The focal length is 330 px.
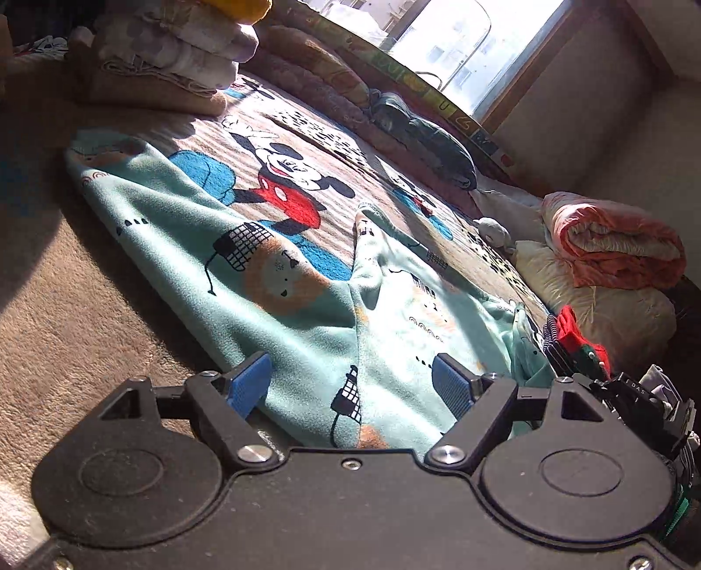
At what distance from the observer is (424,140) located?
1217mm

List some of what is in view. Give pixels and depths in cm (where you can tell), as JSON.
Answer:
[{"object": "bright window", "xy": [443, 48]}, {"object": "rolled pink quilt", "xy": [614, 246], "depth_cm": 81.6}, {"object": "teal garment", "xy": [281, 281], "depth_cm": 19.4}, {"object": "cartoon-mouse blanket", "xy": [291, 199], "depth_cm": 33.8}]

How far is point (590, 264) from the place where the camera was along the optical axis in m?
0.864

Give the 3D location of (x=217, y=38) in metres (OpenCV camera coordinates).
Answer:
(-0.162, -0.293, 0.285)

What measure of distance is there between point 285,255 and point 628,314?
0.999m

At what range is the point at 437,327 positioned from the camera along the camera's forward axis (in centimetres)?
31.3

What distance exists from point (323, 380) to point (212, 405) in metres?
0.097

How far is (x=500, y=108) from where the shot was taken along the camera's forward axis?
4.908 ft

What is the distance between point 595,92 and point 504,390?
7.518 ft

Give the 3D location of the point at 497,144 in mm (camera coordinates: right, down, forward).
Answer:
(806, -766, 1579)

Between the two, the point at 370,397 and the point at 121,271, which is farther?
the point at 370,397

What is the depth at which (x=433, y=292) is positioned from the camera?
0.378 meters

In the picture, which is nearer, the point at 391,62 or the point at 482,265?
the point at 482,265

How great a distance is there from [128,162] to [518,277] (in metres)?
1.032

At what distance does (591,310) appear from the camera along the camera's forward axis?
760mm

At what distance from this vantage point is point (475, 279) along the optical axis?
0.570 metres

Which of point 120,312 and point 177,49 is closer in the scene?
point 120,312

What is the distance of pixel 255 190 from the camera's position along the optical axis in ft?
1.003
